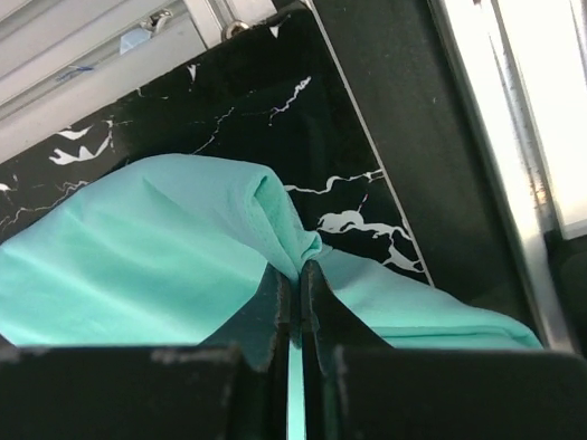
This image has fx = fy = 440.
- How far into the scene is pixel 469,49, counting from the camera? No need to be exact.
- Around 7 inches.
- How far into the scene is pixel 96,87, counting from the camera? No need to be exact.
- Around 8 inches.
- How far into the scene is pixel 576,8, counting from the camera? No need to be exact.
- Around 6 inches.
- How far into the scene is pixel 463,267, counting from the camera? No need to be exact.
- Around 9 inches.
